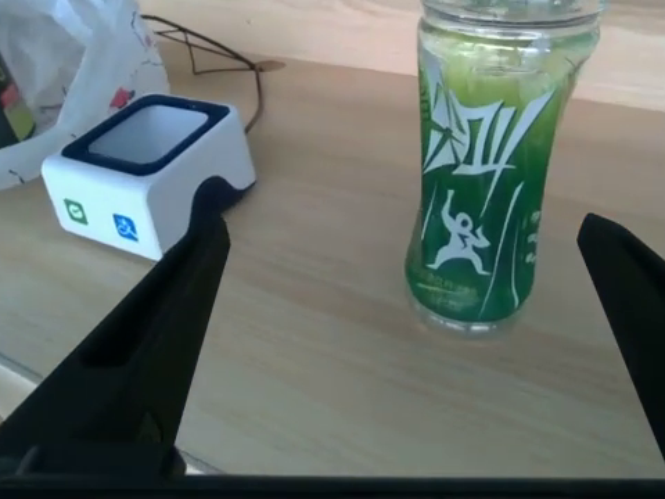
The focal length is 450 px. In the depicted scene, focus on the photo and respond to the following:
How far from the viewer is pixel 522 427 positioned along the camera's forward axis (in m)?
0.205

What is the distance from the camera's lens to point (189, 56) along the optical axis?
0.675m

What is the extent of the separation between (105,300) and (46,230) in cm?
10.7

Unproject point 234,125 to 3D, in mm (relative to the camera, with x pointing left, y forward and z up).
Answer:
(71, 341, 91)

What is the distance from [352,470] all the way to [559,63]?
181 mm

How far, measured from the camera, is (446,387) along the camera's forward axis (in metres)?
0.225

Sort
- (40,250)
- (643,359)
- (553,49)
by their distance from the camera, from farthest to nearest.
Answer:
(40,250) → (553,49) → (643,359)

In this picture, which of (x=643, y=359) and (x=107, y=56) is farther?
(x=107, y=56)

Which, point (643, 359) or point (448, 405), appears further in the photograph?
point (448, 405)

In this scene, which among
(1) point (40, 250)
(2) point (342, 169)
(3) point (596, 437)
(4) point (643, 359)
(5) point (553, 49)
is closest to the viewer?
(4) point (643, 359)

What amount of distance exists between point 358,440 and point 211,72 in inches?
22.17

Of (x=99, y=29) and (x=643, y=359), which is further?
(x=99, y=29)

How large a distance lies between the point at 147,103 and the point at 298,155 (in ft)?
0.428

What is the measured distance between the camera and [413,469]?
19.6 centimetres

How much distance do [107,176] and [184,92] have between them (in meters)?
0.332

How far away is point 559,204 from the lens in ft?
1.103

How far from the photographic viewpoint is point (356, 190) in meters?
0.375

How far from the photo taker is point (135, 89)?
1.481 feet

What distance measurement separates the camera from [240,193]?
1.199 ft

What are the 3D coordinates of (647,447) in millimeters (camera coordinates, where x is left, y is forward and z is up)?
(-143, 192, -90)

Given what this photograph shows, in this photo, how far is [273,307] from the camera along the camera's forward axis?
0.916 ft

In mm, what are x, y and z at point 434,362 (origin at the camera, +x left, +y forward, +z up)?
(-54, 237, -60)

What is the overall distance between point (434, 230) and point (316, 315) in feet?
0.327
